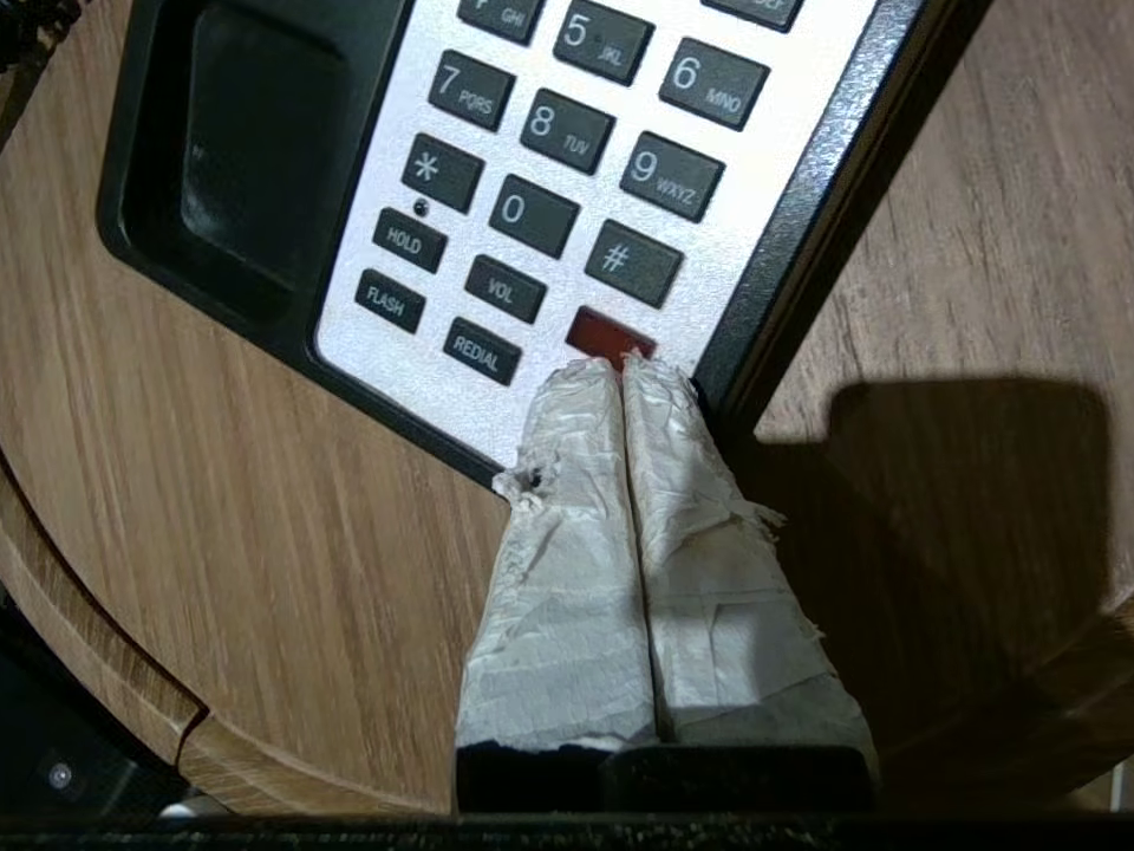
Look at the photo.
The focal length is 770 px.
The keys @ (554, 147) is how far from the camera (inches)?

5.2in

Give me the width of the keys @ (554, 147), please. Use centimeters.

1.0cm

